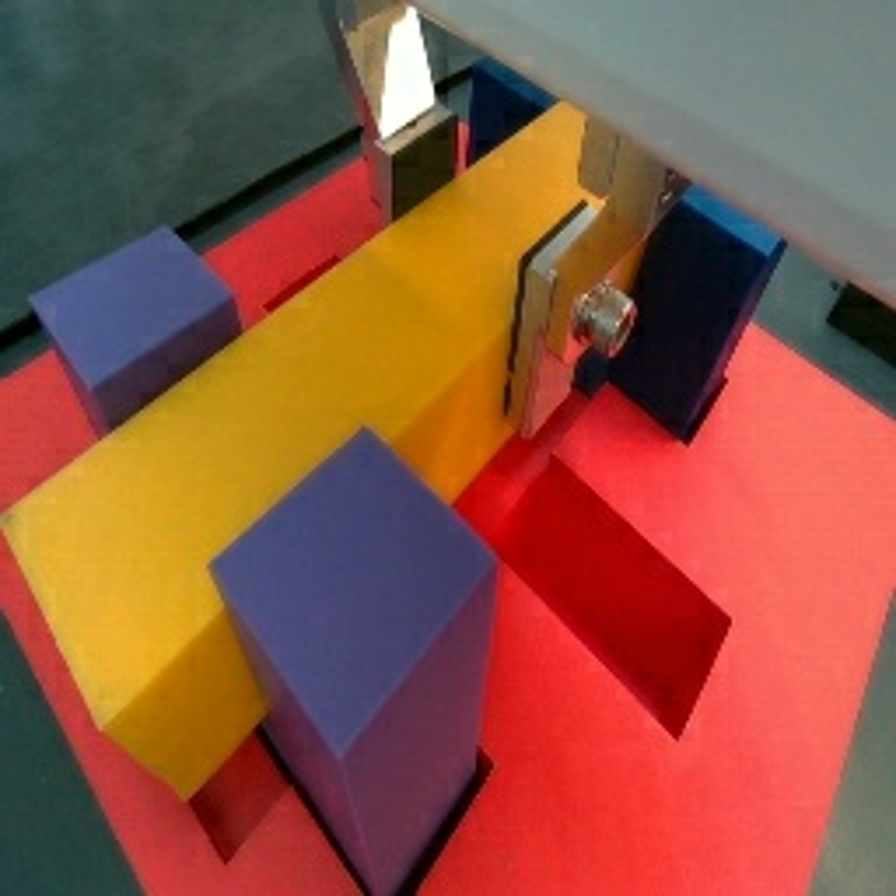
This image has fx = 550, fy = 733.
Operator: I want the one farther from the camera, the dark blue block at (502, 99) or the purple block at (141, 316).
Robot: I think the dark blue block.
